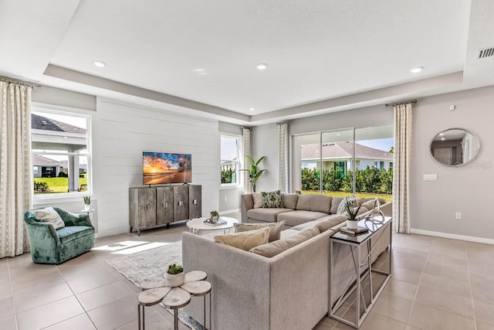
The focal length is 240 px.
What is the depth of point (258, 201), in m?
5.477
